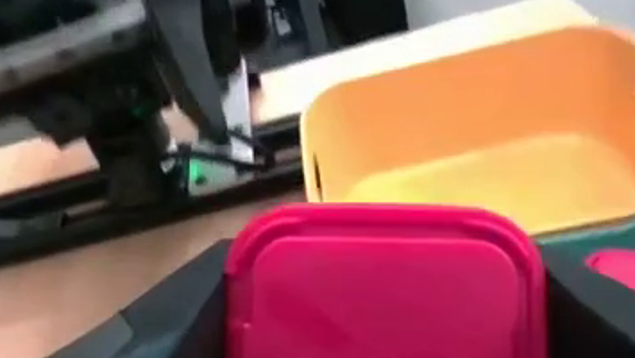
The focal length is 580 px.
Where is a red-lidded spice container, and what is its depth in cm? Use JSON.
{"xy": [380, 337], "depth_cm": 8.1}
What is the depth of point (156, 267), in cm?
40.7
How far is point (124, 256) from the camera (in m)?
0.423
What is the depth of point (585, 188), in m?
0.364
